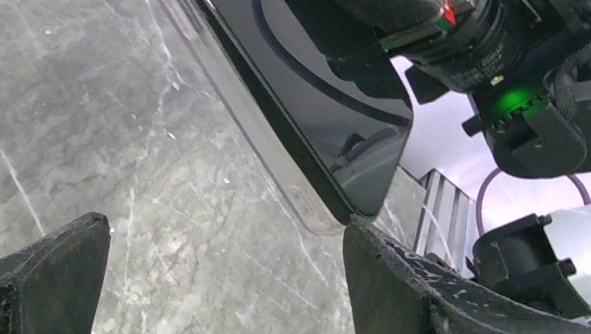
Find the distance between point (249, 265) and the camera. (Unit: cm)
Its depth is about 41.8 centimeters.
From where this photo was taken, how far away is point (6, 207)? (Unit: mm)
I'd say 317 millimeters.
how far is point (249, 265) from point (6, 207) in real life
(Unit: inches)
Somewhere around 7.7 inches.
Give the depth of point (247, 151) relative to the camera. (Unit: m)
Somewhere near 0.514 meters.
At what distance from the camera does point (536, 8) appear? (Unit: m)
Approximately 0.258 meters.
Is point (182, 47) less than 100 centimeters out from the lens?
yes
